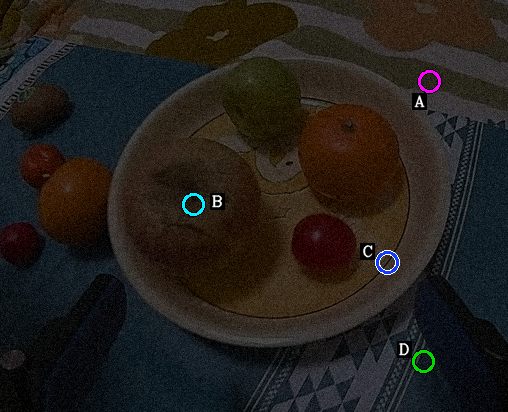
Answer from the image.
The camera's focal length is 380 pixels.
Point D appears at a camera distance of 6.7 inches.
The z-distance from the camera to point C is 7.7 inches.
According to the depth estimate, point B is 6.7 inches from the camera.
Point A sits 20.3 inches from the camera.
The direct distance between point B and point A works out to 19.5 inches.
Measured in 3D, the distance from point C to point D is 2.3 inches.
